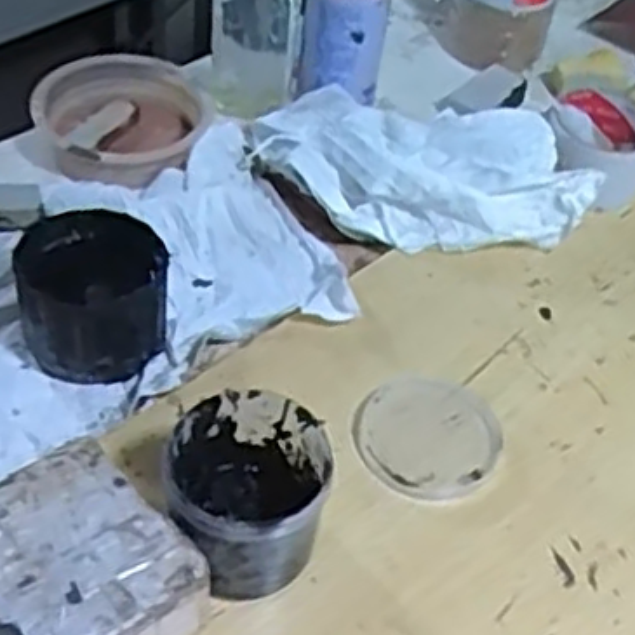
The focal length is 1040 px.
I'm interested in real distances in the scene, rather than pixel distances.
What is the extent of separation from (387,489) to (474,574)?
67mm

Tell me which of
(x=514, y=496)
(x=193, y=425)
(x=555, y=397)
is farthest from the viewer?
(x=555, y=397)

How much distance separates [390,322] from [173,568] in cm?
25.3

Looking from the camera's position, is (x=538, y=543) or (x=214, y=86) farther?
(x=214, y=86)

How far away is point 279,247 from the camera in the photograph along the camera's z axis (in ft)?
2.408

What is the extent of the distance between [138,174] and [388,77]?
27.2 centimetres

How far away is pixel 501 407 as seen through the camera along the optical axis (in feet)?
2.096

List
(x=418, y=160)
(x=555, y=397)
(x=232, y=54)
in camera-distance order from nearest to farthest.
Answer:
(x=555, y=397), (x=418, y=160), (x=232, y=54)

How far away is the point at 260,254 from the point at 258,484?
8.28 inches

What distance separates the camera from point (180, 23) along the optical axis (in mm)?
1708

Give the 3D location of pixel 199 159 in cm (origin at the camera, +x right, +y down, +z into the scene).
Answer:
(-8.4, -11.3, 74.7)

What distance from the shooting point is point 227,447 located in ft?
1.843

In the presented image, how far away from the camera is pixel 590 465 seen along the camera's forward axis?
61.9 centimetres

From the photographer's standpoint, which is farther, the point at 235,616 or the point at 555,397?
the point at 555,397

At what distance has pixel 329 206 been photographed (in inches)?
28.87

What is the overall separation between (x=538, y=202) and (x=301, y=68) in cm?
23.8

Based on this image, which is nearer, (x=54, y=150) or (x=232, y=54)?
(x=54, y=150)

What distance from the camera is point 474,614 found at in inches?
21.34

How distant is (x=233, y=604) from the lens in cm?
53.3

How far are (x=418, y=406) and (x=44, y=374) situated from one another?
0.748 ft

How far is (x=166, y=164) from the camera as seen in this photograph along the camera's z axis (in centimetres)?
74.6

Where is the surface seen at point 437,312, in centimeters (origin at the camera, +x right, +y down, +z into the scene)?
(7.9, -0.3, 68.8)

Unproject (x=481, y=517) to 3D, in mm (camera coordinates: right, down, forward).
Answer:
(92, 112, 584)
